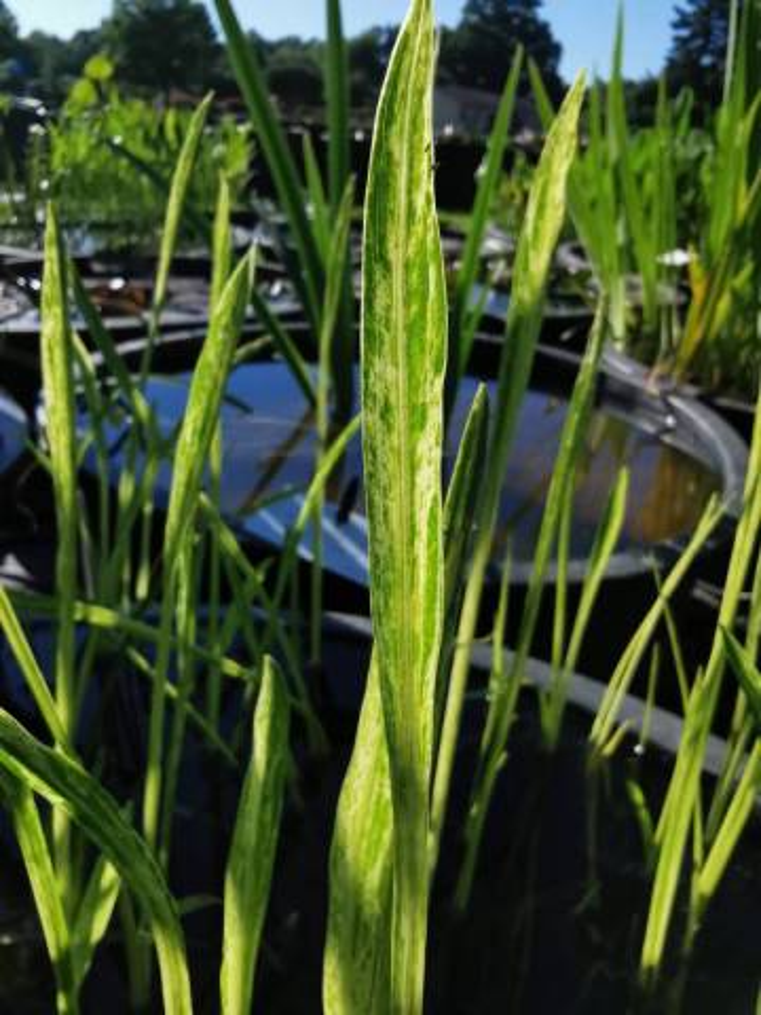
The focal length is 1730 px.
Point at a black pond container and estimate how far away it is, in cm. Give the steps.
Location: (616, 436)
Opposite edges: (83, 423), (730, 512)
Span in pixels = √((730 - 83)² + (512 - 423)²) = 653 px
Real span ≈ 58.3 cm
Depth = focal length × real span / span in pixels = 1730 × 58.3 / 653 = 154.5 cm
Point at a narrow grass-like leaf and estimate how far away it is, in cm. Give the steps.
Location: (66, 500)
Opposite edges: (53, 214), (72, 906)
Span in pixels = √((72 - 53)² + (906 - 214)²) = 692 px
Real span ≈ 32.6 cm
Depth = focal length × real span / span in pixels = 1730 × 32.6 / 692 = 81.5 cm
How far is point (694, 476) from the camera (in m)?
1.53
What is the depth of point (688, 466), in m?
1.55
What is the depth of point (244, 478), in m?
1.51
